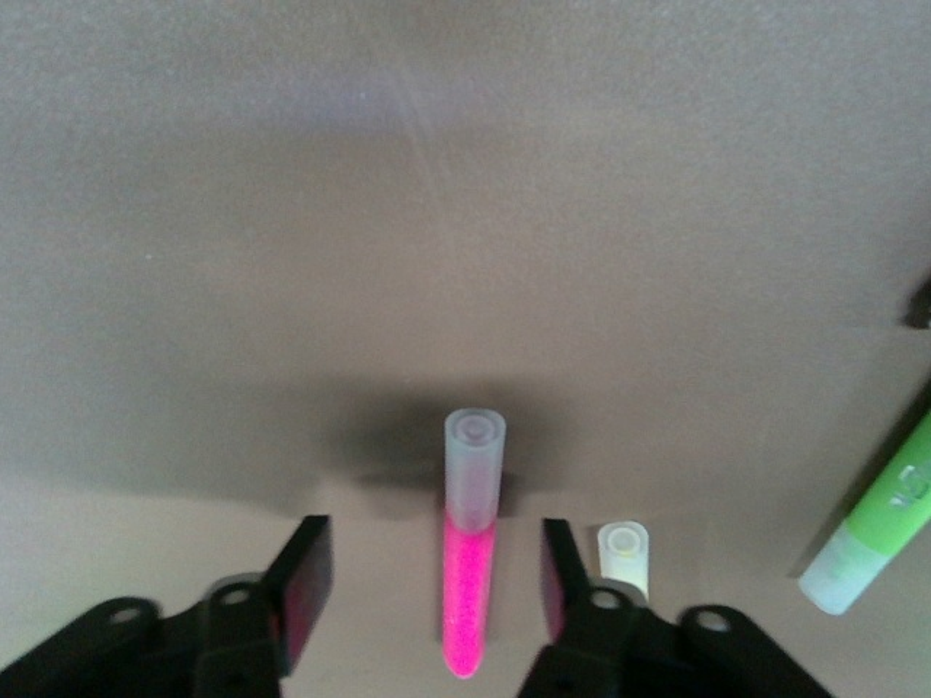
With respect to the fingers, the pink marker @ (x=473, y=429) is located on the right.
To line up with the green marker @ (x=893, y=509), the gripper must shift right.
